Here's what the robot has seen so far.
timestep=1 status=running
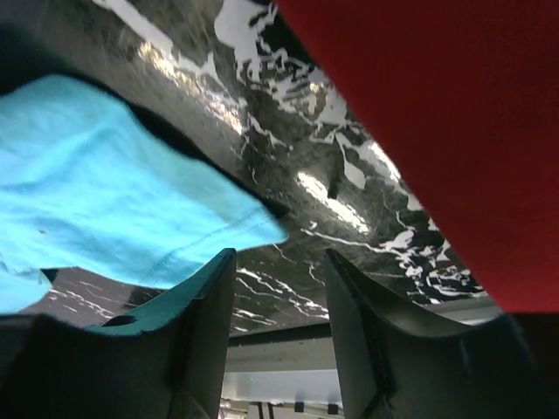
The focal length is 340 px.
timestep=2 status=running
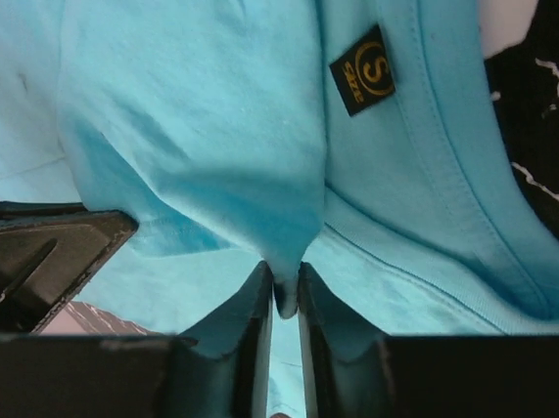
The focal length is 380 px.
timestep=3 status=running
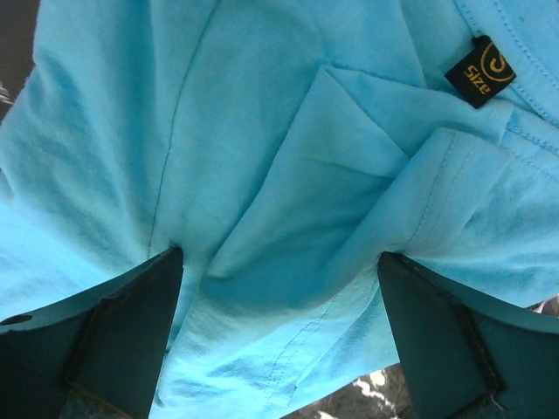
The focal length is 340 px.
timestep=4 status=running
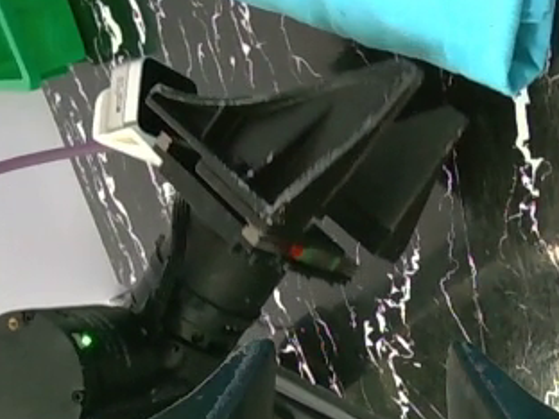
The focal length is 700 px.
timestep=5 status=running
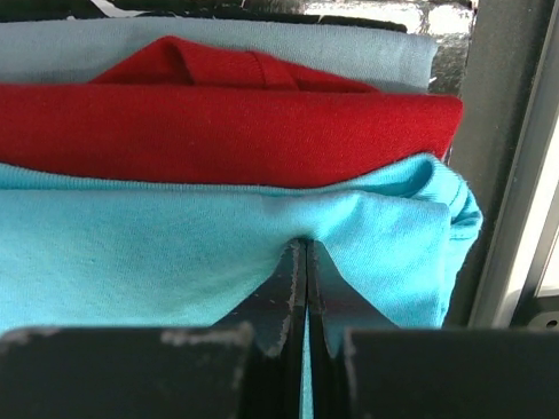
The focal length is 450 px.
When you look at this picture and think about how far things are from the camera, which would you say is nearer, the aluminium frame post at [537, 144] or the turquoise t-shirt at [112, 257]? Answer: The turquoise t-shirt
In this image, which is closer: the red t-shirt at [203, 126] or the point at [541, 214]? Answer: The red t-shirt at [203, 126]
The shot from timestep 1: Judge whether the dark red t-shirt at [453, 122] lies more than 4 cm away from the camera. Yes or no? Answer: Yes
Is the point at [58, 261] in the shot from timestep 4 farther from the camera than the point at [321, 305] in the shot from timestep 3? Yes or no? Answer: Yes
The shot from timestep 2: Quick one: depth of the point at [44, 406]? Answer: About 3.1 cm
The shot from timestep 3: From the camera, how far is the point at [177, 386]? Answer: About 17.3 cm
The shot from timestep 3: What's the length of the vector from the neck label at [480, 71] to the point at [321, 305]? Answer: About 10.4 cm
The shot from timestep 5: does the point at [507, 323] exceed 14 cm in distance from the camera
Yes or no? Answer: Yes
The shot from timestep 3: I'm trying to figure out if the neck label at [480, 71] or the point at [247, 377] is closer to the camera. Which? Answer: The neck label at [480, 71]
